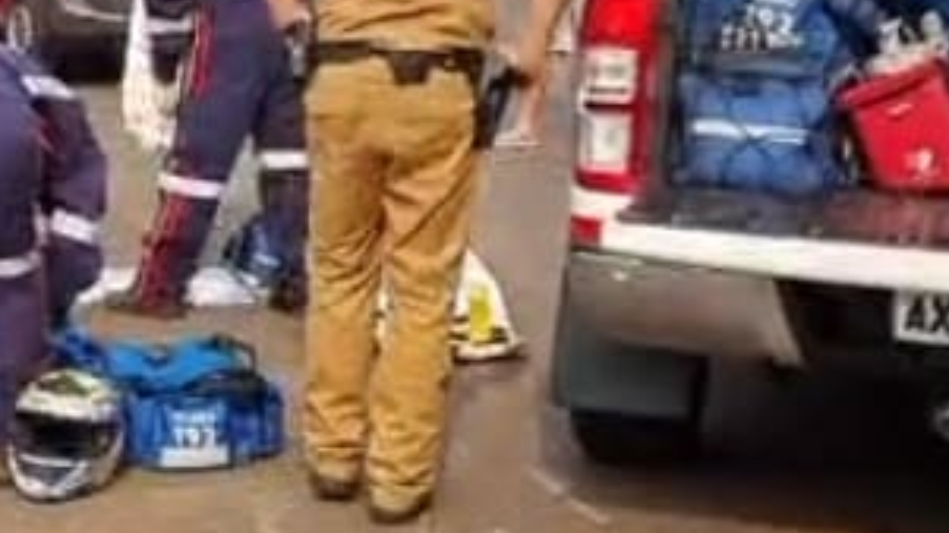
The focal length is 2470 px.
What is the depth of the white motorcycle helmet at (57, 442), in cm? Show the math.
Endpoints: (62, 367), (62, 502)
Physical size ≈ 30.9 cm
Apparent size = 502 - 367 = 135 px
Depth = focal length * physical size / apparent size = 2470 * 30.9 / 135 = 565.4 cm
